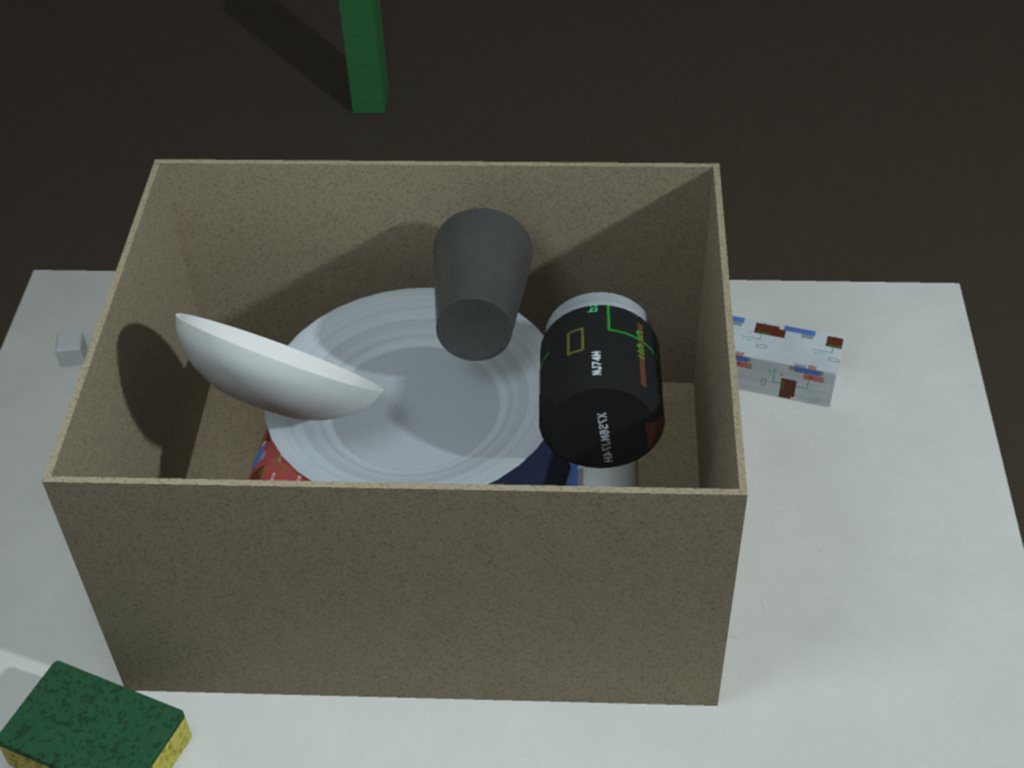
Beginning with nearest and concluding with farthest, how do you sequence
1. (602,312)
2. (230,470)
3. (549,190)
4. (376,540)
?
(376,540) → (602,312) → (549,190) → (230,470)

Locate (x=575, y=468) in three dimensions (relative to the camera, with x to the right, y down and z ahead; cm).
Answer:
(4.5, 6.0, 103.8)

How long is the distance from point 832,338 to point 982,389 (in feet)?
0.424

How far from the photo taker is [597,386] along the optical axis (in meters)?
0.890

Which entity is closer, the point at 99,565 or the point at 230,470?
the point at 99,565

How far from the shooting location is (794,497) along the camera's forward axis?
3.577ft

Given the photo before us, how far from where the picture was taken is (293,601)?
90.4cm

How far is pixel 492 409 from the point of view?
1002 mm

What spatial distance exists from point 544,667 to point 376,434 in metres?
0.193

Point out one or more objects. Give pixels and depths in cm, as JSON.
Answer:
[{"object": "bowl", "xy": [272, 375], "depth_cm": 88.5}, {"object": "cube", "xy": [71, 349], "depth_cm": 119.2}]

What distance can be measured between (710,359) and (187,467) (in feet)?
1.345

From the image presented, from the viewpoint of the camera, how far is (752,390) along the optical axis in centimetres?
116.5

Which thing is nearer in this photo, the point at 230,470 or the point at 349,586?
the point at 349,586

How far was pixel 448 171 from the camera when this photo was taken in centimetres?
102.8

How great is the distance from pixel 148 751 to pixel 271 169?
406 millimetres

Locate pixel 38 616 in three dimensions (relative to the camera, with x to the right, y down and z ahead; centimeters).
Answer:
(-33.6, 16.5, 103.3)

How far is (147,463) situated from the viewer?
3.334 feet

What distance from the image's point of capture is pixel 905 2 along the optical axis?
2.973m
